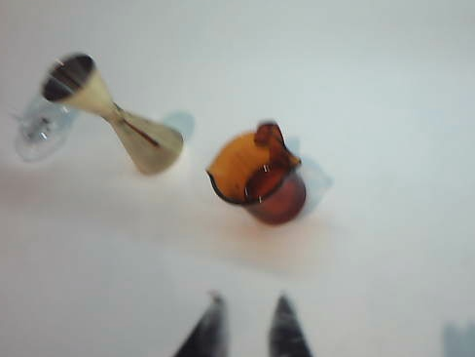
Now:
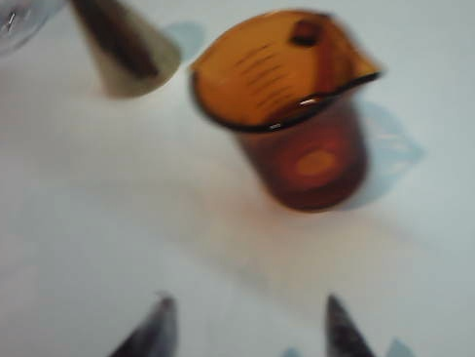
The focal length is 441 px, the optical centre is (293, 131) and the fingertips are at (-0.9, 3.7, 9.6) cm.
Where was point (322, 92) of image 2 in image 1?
[275, 160]
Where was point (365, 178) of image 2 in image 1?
[305, 201]
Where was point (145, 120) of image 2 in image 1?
[172, 186]
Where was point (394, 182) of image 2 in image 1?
[321, 200]
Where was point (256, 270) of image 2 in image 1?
[257, 262]
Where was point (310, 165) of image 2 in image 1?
[279, 207]
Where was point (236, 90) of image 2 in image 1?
[231, 174]
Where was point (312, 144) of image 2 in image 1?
[276, 198]
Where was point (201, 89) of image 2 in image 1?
[215, 182]
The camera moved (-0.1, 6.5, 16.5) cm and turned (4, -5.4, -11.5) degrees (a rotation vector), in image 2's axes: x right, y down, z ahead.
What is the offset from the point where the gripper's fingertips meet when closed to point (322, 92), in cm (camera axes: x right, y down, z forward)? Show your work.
Match in image 1: (275, 160)
Lens distortion: small
Without the rotation = (275, 160) rotated by (-4, 5.4, 11.5) degrees = (308, 191)
Parallax in y = 191 - 92 = 99 px
Pixels from centre = 191 - 131 = 60 px
Depth = (focal length * move down - pixels from centre * move ahead) / parallax = (441 * 6.5 - 60 * 16.5) / 99 = (2866.5 - 990) / 99 = 1876.5 / 99 = 19.0 cm
Right of the camera = (x - centre x) * depth / focal length = (322 - 293) * 19.0 / 441 = 1.2 cm
Down from the camera = (y - centre y) * depth / focal length = (92 - 131) * 19.0 / 441 = -1.7 cm
Offset = (right, down, depth) - fingertips = (1.2, -1.7, 19.0) - (-0.9, 3.7, 9.6) = (2.1, -5.4, 9.4) cm
Between the fingers? no
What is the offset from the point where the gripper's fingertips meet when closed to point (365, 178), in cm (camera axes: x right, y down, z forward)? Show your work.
Match in image 1: (305, 201)
Lens distortion: small
Without the rotation = (305, 201) rotated by (-4, 5.4, 11.5) degrees = (329, 238)
Parallax in y = 238 - 178 = 60 px
Pixels from centre = 238 - 131 = 107 px
Depth = (focal length * move down - pixels from centre * move ahead) / parallax = (441 * 6.5 - 107 * 16.5) / 60 = (2866.5 - 1765.5) / 60 = 1101 / 60 = 18.4 cm
Right of the camera = (x - centre x) * depth / focal length = (365 - 293) * 18.4 / 441 = 3.0 cm
Down from the camera = (y - centre y) * depth / focal length = (178 - 131) * 18.4 / 441 = 2.0 cm
Offset = (right, down, depth) - fingertips = (3.0, 2.0, 18.4) - (-0.9, 3.7, 9.6) = (3.9, -1.7, 8.8) cm
Between the fingers? no
